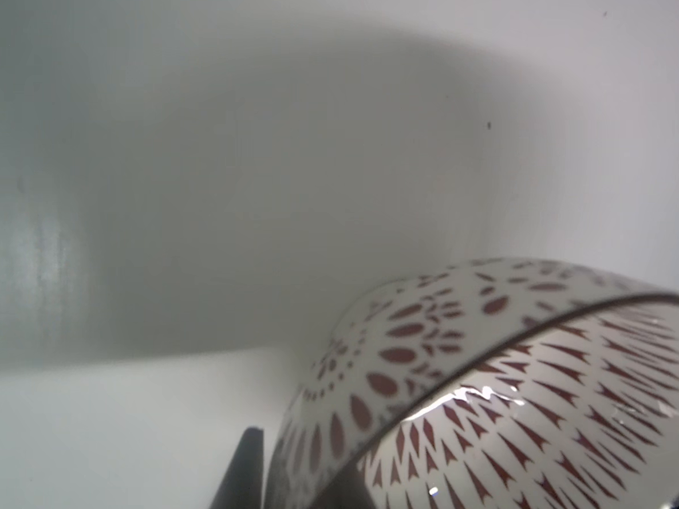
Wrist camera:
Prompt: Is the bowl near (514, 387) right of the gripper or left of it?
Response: Relative to the end effector, the bowl near (514, 387) falls on the right.

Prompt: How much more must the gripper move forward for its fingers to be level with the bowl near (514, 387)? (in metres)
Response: The approach depth from the fingertips to the bowl near (514, 387) is about 0.03 metres.

